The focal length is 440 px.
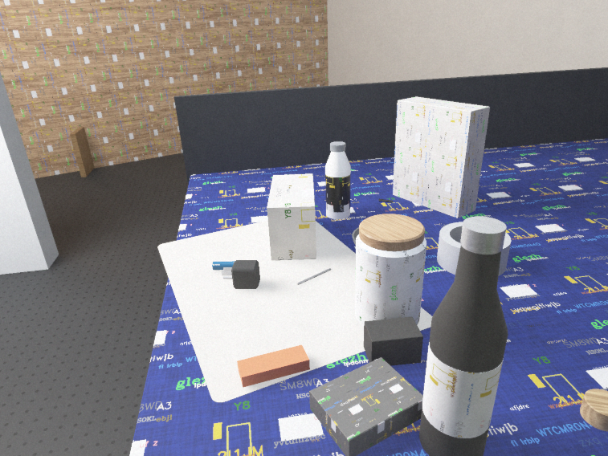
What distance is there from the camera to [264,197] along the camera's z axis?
103.2cm

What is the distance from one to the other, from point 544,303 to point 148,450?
0.54 meters

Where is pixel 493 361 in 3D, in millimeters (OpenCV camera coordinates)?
(150, 106, 350)

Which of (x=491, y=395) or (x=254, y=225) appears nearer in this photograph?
(x=491, y=395)

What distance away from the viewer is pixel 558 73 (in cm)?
125.0

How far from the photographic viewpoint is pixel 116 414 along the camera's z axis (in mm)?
1376

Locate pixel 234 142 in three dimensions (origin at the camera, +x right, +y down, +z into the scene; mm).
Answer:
(-187, -229, 1184)

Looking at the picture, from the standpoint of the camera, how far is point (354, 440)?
405mm

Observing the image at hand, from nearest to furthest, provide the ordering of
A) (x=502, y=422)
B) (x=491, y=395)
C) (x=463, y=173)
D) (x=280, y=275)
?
(x=491, y=395) < (x=502, y=422) < (x=280, y=275) < (x=463, y=173)

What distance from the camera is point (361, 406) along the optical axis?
0.43 meters

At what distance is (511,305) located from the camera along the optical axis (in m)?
0.62

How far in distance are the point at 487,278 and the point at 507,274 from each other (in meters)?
0.40

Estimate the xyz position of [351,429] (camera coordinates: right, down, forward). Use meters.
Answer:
(0.044, 0.188, 0.411)

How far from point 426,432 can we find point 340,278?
313 mm

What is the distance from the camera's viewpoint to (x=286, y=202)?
73.2 cm

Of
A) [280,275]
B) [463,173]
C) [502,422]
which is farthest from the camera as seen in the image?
[463,173]

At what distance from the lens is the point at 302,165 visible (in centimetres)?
123.7

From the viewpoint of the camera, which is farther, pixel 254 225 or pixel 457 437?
pixel 254 225

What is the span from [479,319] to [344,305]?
0.31m

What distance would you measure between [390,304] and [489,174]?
707 millimetres

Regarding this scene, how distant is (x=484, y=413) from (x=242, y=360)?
0.27 m

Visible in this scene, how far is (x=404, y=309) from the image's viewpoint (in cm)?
54.9

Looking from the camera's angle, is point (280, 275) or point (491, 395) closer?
point (491, 395)
